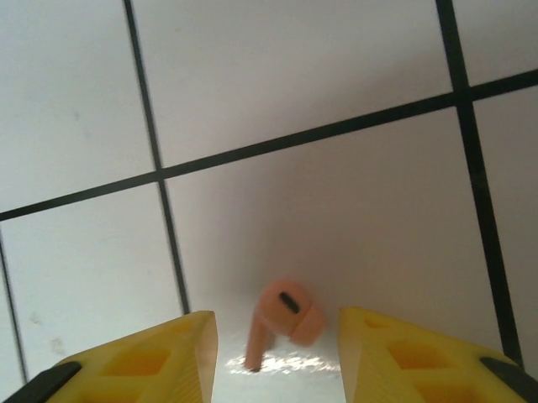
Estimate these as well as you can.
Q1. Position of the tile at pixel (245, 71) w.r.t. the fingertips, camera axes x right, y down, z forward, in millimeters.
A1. (-10, -78, 15)

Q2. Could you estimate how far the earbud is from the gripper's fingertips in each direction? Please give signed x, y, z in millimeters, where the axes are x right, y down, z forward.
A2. (4, -1, 11)

